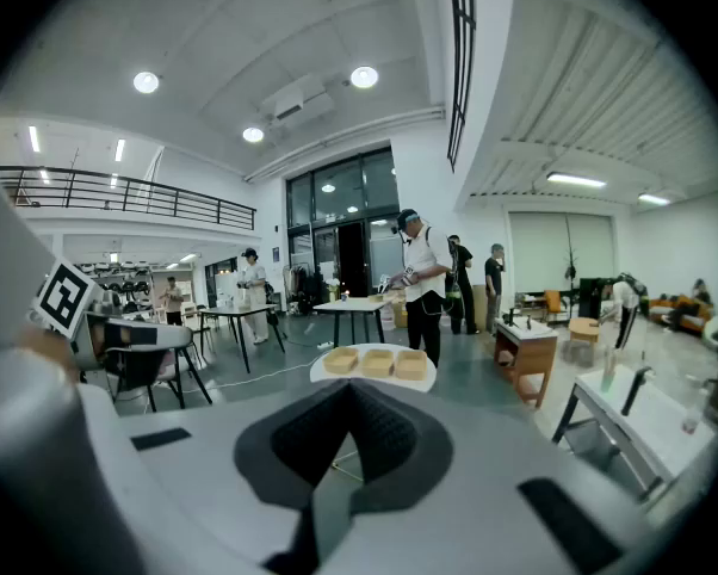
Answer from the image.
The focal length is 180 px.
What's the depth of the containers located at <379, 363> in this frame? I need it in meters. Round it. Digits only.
0.71
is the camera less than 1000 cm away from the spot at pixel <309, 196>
yes
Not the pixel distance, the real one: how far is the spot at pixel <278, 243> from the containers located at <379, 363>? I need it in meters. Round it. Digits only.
5.26
